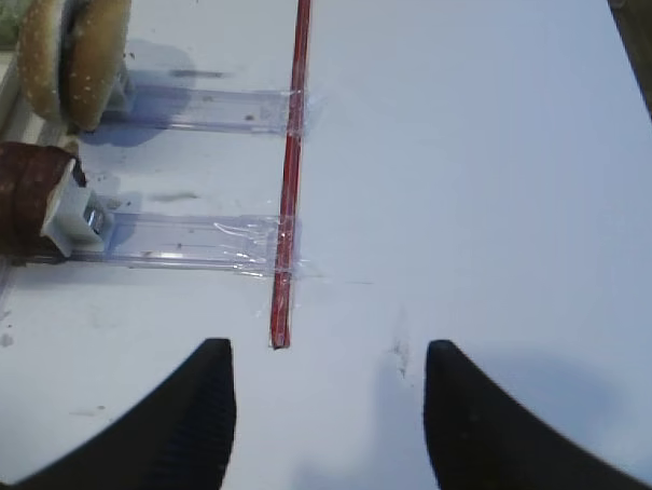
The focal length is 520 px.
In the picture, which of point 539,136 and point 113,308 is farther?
point 539,136

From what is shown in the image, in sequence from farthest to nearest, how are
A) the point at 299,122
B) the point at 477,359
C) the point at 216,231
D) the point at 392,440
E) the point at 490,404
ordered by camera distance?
1. the point at 299,122
2. the point at 216,231
3. the point at 477,359
4. the point at 392,440
5. the point at 490,404

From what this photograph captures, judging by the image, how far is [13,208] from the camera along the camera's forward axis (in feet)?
0.902

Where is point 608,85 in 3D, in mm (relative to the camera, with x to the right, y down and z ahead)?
(221, -124, 410)

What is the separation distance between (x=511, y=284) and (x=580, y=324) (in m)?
0.045

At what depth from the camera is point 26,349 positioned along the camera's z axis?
29.5cm

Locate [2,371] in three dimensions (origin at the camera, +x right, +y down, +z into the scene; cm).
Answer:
(-17.5, 6.8, 28.9)

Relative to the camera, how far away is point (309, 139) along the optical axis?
372mm

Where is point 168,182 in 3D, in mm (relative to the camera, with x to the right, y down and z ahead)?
(-104, -41, 350)

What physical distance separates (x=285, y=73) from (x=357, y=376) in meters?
0.234

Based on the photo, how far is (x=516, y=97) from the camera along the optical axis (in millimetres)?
400

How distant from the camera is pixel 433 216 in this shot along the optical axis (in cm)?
34.7

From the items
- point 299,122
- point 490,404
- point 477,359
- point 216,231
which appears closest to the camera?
point 490,404

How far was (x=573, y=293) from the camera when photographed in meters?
0.326

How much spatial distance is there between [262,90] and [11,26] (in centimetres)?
18.5

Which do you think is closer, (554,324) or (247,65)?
(554,324)

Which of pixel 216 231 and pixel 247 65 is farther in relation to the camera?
pixel 247 65

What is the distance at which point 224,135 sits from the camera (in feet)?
1.217

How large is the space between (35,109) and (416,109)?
25.2 centimetres

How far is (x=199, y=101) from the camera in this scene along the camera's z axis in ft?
1.259

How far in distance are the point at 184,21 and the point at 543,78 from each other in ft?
0.945

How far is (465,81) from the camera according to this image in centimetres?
40.6

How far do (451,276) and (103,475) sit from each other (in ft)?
0.917
